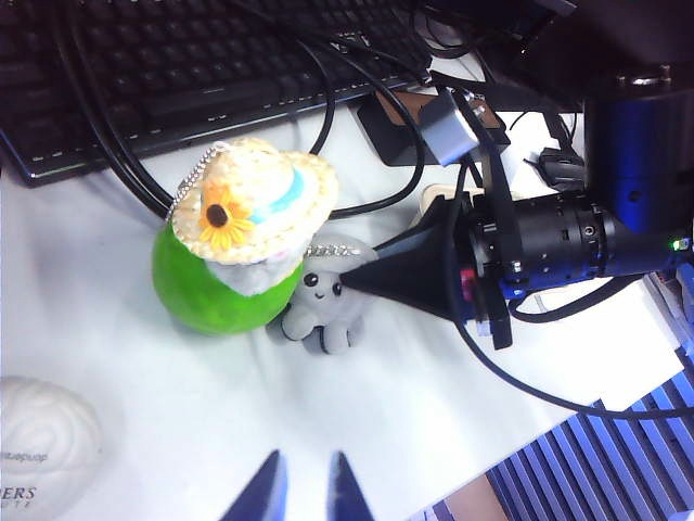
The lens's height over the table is twenty-eight centimetres.
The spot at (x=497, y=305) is thirteen centimetres above the table.
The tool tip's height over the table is nineteen centimetres.
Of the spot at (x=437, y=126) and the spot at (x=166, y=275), the spot at (x=437, y=126) is higher.
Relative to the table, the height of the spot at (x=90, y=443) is four centimetres.
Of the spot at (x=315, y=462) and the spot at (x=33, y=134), the spot at (x=315, y=462) is lower.
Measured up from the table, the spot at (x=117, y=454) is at zero centimetres.
